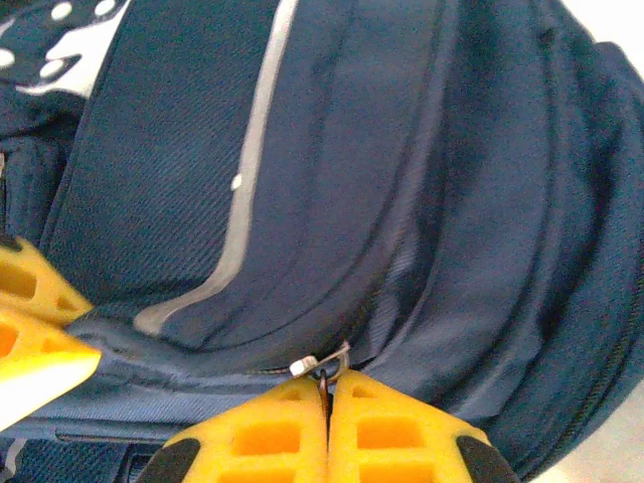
> Give me the depth of the surface at (190, 218). [cm]
12.5 centimetres
> Checking: how far is the surface at (154, 66) from my camera right now (cm)?
15.6 centimetres
> Range to the surface at (547, 368) (cm)?
12.6 centimetres
> depth from camera for the surface at (151, 132)
[cm]
14.5 centimetres
> In this photo, does the surface at (1, 310) lie less than 25 centimetres from the point the shot was taken from?
yes
> How far away from the viewer does the surface at (367, 412) sit (cm)?
7.2 centimetres
